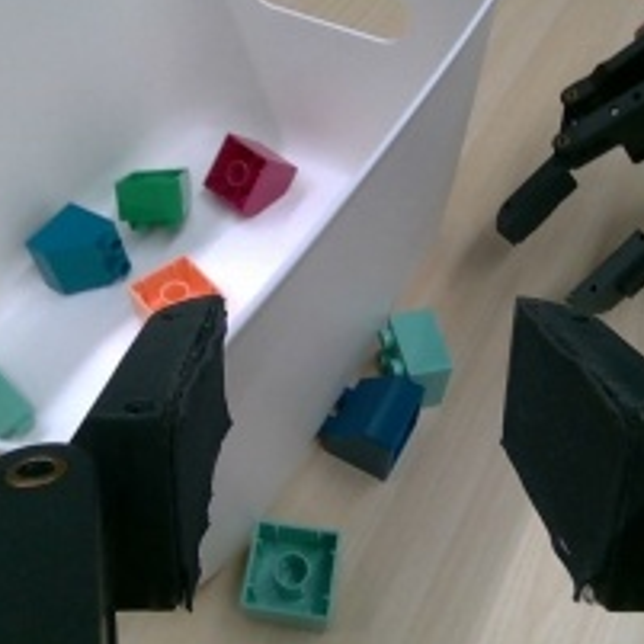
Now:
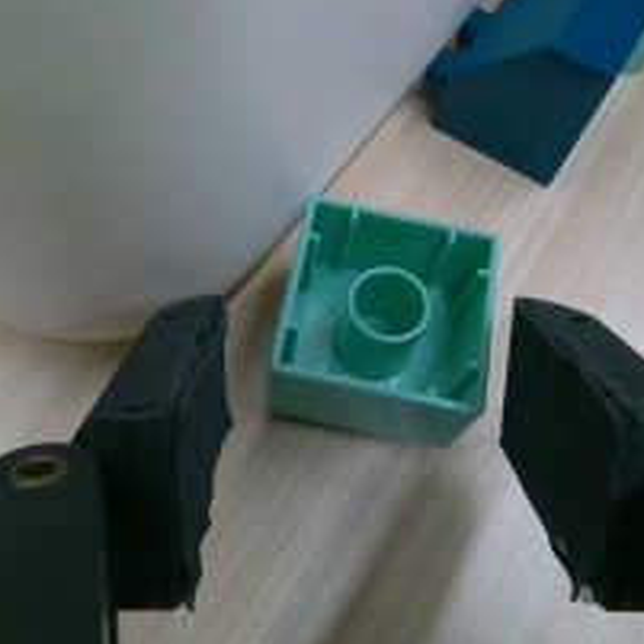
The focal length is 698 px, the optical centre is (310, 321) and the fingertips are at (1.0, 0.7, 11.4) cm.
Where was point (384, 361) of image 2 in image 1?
[289, 599]
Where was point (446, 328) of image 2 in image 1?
[324, 574]
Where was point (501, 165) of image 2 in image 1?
[361, 470]
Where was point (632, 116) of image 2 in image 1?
[435, 432]
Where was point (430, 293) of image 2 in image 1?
[311, 560]
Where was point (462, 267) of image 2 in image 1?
[325, 547]
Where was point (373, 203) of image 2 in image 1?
[287, 518]
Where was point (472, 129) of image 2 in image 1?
[345, 454]
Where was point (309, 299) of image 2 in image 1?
[257, 570]
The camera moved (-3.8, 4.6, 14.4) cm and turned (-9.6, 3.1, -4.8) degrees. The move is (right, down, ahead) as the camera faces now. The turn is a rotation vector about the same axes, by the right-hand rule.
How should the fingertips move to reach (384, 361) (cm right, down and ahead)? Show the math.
In image 1: (289, 599)
Lens distortion: small
Without the rotation = (289, 599) rotated by (9.6, -3.1, 4.8) degrees = (236, 468)
Parallax in x = 236 - 384 = -148 px
Pixels from centre = 236 - 310 = -74 px
Depth = (focal length · move right - pixels from centre · move ahead) / parallax = (698 · (-3.8) - (-74) · 14.4) / (-148) = (-2652.4 - (-1065.6)) / (-148) = -1586.8 / (-148) = 10.7 cm
Right of the camera = (x - centre x) · depth / focal length = (384 - 310) · 10.7 / 698 = 1.1 cm
Down from the camera = (y - centre y) · depth / focal length = (361 - 321) · 10.7 / 698 = 0.6 cm
From the fingertips = (right, down, depth) - fingertips = (1.1, 0.6, 10.7) - (1.0, 0.7, 11.4) = (0.1, -0.1, -0.7) cm
If I closed now, would that point be between the fingertips? yes
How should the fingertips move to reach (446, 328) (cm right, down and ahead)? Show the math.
In image 1: (324, 574)
Lens distortion: small
Without the rotation = (324, 574) rotated by (9.6, -3.1, 4.8) degrees = (271, 447)
Parallax in x = 271 - 446 = -175 px
Pixels from centre = 271 - 310 = -39 px
Depth = (focal length · move right - pixels from centre · move ahead) / parallax = (698 · (-3.8) - (-39) · 14.4) / (-175) = (-2652.4 - (-561.6)) / (-175) = -2090.8 / (-175) = 11.9 cm
Right of the camera = (x - centre x) · depth / focal length = (446 - 310) · 11.9 / 698 = 2.3 cm
Down from the camera = (y - centre y) · depth / focal length = (328 - 321) · 11.9 / 698 = 0.1 cm
From the fingertips = (right, down, depth) - fingertips = (2.3, 0.1, 11.9) - (1.0, 0.7, 11.4) = (1.3, -0.6, 0.5) cm
If I closed now, would that point be between the fingertips? maybe
